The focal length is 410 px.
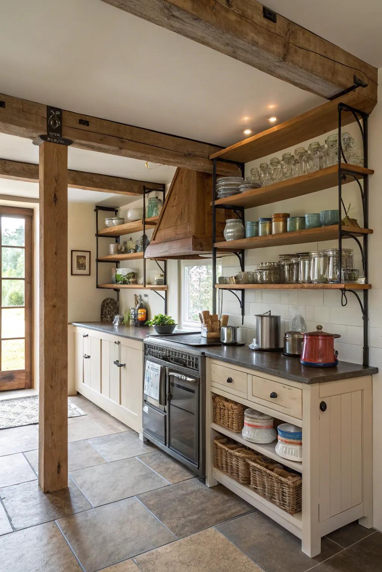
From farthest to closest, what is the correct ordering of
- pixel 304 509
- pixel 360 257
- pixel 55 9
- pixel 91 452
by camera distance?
pixel 91 452 → pixel 360 257 → pixel 304 509 → pixel 55 9

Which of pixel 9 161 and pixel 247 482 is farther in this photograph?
pixel 9 161

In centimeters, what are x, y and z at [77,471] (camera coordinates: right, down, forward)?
(-88, 143, 319)

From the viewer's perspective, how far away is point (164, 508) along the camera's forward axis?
2.64 meters

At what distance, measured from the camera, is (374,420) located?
7.99 ft

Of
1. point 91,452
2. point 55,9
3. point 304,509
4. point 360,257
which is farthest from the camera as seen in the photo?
point 91,452

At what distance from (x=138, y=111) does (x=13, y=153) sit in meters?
1.51

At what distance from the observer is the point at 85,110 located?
9.45 feet

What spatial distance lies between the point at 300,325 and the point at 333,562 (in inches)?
54.8

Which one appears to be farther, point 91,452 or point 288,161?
point 91,452

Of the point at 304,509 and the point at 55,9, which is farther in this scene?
the point at 304,509

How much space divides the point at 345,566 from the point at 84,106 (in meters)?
3.13

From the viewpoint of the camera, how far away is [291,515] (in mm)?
2281

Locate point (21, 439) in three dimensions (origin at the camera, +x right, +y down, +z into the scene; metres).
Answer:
(-1.59, 1.44, 3.88)

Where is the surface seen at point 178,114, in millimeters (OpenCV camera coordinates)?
(-87, -1228, 2953)

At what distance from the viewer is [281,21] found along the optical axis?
193 cm

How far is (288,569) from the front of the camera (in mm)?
2055

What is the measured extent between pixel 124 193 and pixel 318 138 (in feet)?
8.15

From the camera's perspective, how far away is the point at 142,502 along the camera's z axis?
2723mm

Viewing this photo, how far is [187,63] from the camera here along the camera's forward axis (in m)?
2.29

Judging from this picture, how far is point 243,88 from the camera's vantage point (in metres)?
2.56

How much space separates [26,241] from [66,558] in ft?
15.2

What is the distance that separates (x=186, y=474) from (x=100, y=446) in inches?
37.5
